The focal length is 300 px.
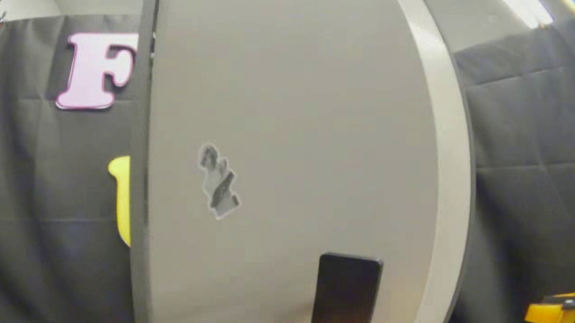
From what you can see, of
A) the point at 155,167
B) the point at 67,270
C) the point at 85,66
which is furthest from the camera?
the point at 85,66

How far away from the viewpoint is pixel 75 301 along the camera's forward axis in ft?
1.705

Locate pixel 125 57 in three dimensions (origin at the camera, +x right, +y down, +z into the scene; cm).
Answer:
(-47.9, -39.0, 76.1)

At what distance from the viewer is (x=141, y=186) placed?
262 mm

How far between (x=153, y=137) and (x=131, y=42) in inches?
29.47

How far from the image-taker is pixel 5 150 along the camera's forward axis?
0.504m

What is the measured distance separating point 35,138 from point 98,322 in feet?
2.019

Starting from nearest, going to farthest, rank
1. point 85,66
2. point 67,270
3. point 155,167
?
1. point 155,167
2. point 67,270
3. point 85,66

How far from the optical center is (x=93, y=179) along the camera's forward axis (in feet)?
2.089

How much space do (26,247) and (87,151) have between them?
34.9 cm

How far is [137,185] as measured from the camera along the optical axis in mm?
261

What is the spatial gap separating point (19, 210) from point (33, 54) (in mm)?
576

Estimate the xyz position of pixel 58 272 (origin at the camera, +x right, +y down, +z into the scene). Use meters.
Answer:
(-0.562, 0.321, 0.516)

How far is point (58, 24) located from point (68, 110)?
0.413 m

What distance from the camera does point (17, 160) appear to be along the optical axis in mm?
521

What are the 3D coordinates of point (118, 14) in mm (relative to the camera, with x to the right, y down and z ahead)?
(-543, -627, 788)

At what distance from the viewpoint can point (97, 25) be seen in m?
0.738

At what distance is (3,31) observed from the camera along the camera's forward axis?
1.785ft

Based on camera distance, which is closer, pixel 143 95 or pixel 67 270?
pixel 143 95

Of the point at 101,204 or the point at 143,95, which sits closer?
the point at 143,95

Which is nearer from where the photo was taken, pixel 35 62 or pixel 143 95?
pixel 143 95

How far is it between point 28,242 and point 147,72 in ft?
2.081

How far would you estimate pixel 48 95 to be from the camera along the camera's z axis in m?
0.612
